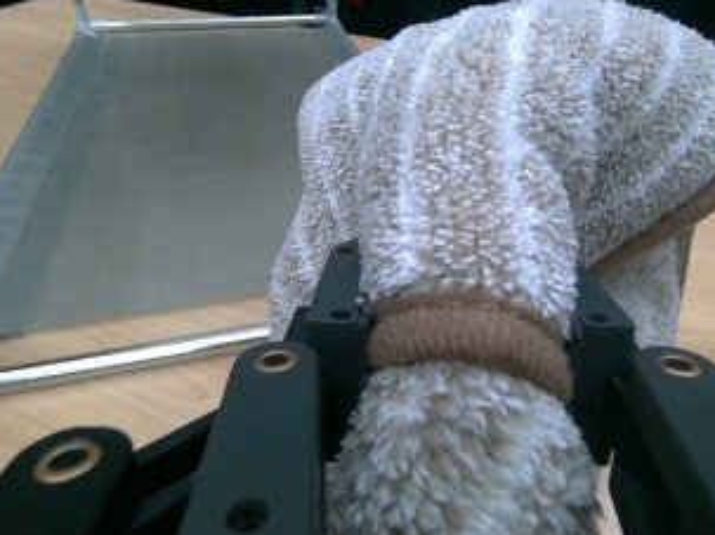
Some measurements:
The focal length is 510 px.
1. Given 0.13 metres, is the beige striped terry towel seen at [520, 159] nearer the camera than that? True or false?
True
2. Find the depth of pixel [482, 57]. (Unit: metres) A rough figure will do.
0.09 metres
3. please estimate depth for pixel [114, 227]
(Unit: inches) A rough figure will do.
12 inches
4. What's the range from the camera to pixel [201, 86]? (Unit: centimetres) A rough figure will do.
45 centimetres
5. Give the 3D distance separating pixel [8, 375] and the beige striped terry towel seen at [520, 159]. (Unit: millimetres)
217 millimetres
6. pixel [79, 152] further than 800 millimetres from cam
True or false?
False
